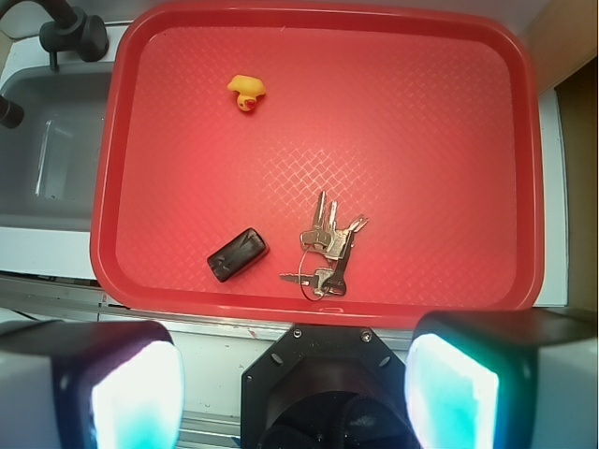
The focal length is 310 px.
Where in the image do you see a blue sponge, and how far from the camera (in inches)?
no blue sponge visible
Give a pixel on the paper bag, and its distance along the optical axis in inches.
paper bag not found
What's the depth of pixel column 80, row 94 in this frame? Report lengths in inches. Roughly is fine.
12 inches
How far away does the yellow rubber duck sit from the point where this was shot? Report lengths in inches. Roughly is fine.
11 inches
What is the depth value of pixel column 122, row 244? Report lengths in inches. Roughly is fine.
11 inches
